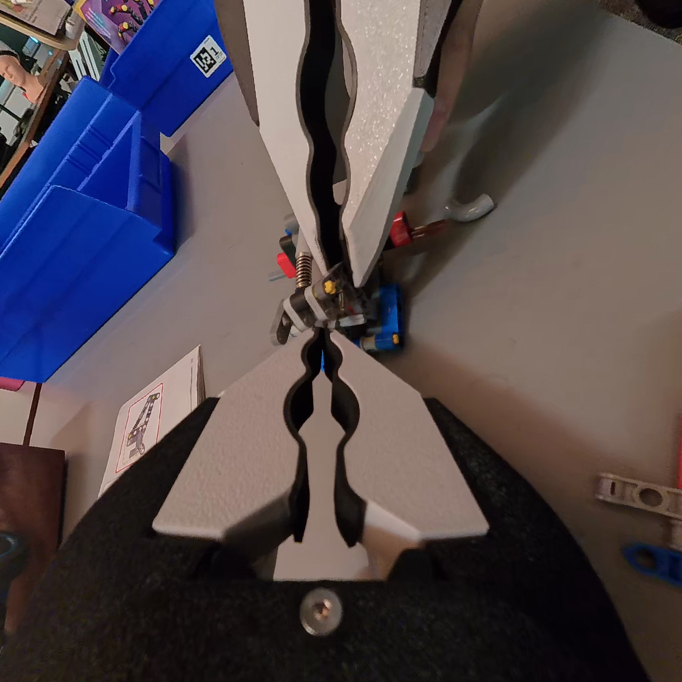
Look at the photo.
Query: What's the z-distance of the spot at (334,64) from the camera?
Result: It's about 0.148 m away.
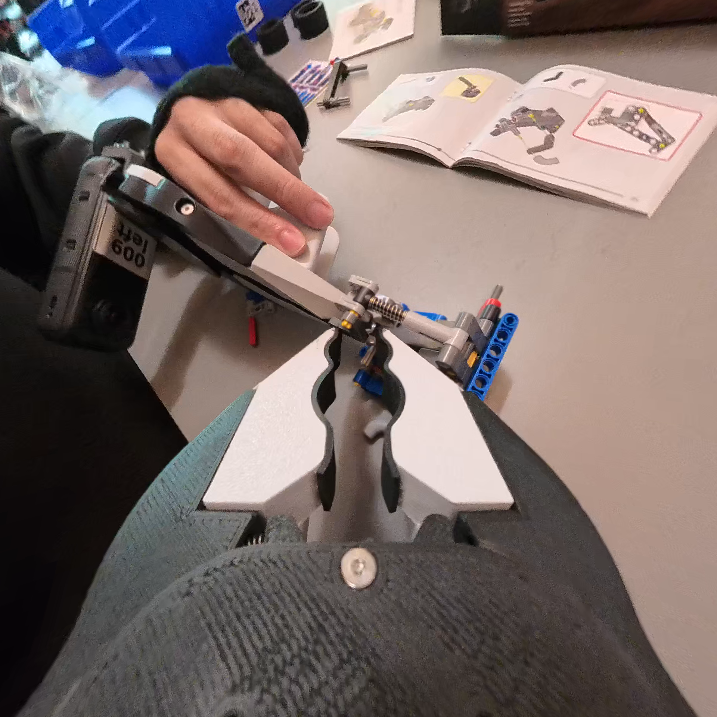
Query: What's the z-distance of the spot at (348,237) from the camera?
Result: It's about 0.241 m away.
